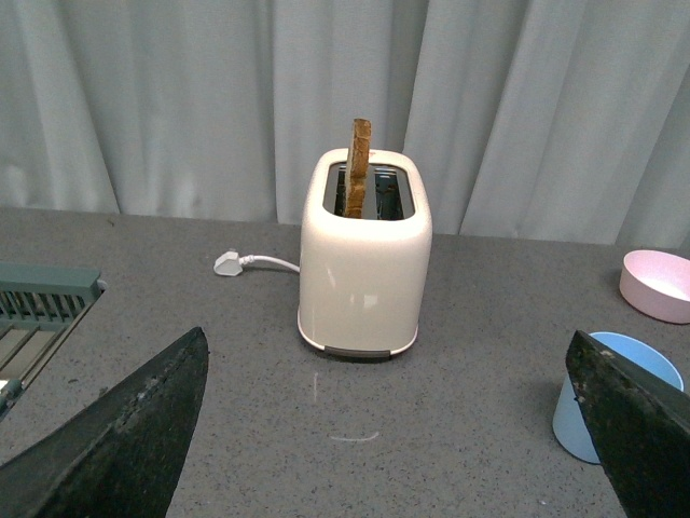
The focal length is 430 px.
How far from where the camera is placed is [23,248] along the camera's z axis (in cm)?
64.1

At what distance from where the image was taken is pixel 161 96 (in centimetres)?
64.0

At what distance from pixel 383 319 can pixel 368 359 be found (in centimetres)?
6.5

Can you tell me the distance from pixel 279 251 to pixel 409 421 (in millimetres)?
338

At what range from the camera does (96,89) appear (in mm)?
638

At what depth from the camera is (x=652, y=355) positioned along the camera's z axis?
0.38m

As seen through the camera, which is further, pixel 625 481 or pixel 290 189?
pixel 290 189

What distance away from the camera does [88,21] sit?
1.923 ft

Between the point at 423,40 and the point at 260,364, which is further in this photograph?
the point at 423,40

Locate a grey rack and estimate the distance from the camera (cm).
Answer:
(43,308), 58.4 cm

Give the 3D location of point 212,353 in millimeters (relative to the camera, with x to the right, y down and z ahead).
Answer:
(-147, 98, 480)

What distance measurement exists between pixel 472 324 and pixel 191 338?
0.49m

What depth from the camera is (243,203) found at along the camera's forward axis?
28.87 inches

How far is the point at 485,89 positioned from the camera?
61.6 cm

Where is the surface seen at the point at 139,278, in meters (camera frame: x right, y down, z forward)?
(-0.283, 0.019, 0.593)

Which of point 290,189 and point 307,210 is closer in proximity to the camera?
point 307,210

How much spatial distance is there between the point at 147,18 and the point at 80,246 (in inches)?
13.53

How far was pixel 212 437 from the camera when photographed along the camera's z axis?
1.286 feet
